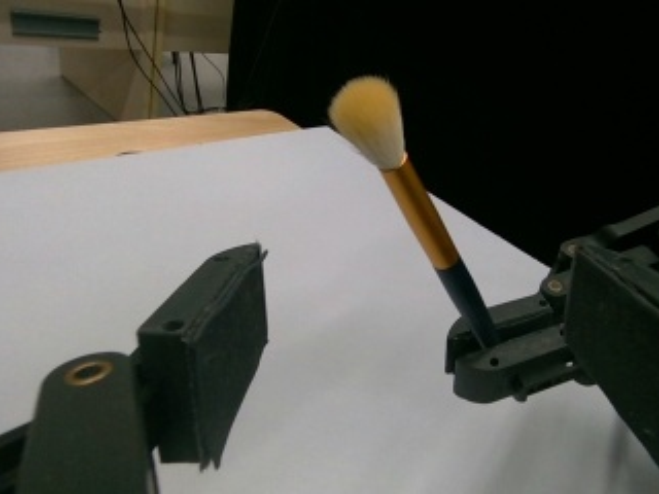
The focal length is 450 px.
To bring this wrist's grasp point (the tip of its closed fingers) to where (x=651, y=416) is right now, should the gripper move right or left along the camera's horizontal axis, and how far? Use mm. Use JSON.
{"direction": "right", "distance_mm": 34}

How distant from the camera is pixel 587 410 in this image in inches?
12.12

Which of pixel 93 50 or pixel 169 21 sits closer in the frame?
pixel 169 21

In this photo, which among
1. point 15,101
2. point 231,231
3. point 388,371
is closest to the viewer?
point 388,371

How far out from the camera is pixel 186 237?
0.349 metres

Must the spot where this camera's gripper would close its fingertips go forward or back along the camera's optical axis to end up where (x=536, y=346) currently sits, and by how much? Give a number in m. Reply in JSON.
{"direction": "forward", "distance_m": 0.029}

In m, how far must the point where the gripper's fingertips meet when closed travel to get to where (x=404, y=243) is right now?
0.317

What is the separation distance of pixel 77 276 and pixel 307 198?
0.705ft

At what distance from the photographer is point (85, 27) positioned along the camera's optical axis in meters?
1.325

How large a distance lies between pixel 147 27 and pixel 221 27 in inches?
10.88

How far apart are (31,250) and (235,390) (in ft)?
0.900

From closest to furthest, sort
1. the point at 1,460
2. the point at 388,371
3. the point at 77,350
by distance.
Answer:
1. the point at 1,460
2. the point at 77,350
3. the point at 388,371

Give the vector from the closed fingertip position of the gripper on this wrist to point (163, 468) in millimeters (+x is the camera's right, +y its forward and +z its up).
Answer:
(-95, 100, -94)

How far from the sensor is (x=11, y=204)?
327mm

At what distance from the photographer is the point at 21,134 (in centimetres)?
43.2

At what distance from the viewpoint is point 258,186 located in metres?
0.435

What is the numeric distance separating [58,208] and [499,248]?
402 millimetres

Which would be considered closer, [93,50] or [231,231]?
[231,231]

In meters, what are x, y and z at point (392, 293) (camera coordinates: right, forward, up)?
(0.052, 0.359, -0.037)

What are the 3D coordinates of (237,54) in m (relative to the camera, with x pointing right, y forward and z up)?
(-0.282, 1.421, 0.601)

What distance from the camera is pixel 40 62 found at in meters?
1.917

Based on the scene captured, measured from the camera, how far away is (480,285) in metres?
0.403

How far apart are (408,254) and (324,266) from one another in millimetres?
92

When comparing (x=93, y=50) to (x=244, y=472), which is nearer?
(x=244, y=472)

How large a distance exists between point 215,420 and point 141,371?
0.050ft

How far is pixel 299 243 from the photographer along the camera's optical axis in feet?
1.247

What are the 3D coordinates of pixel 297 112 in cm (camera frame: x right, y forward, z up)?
(-10.0, 147.3, 44.1)
